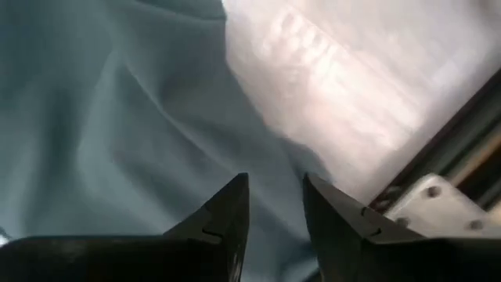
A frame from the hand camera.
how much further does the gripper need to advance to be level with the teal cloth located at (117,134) Looks like 0.064 m.
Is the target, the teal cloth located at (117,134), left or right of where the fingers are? From what I can see, left.
